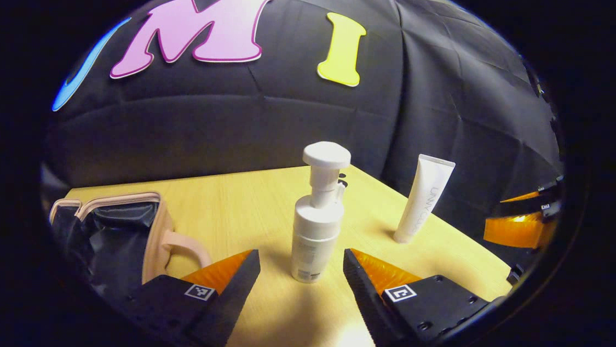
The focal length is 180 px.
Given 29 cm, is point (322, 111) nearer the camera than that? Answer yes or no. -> No
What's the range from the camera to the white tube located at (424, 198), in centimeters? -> It's about 20.9 cm away.
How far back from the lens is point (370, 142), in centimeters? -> Somewhere near 60.6 cm.
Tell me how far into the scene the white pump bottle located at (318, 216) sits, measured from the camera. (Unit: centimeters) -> The camera is 12.7 cm from the white pump bottle located at (318, 216).
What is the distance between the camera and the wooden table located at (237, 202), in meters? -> Its depth is about 0.336 m.
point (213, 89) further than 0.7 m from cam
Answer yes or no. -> No
